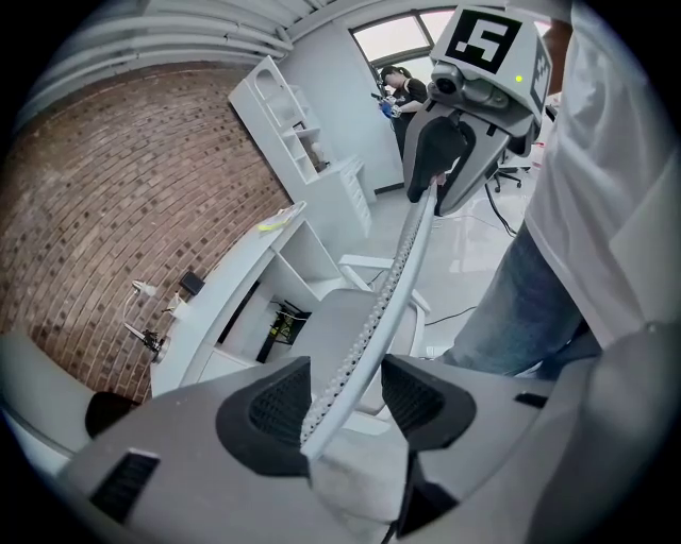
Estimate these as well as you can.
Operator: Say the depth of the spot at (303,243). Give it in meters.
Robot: 1.13
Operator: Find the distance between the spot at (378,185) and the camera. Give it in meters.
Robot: 2.19
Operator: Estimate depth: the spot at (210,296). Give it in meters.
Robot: 0.61
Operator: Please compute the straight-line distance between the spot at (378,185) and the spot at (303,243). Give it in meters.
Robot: 1.73
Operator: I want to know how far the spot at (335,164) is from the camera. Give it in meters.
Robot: 1.77
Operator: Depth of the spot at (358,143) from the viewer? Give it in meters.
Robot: 1.80
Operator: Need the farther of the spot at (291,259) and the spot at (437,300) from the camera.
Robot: spot at (291,259)
